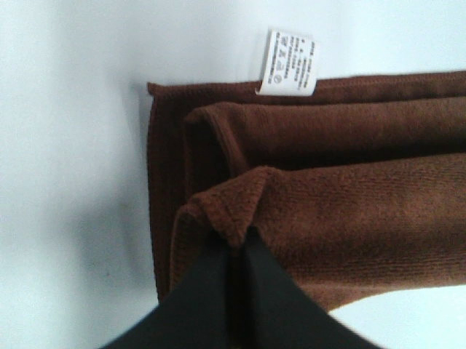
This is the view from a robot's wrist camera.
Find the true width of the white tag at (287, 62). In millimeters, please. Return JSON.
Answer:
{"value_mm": 28}
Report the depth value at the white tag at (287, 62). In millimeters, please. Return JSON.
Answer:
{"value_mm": 186}
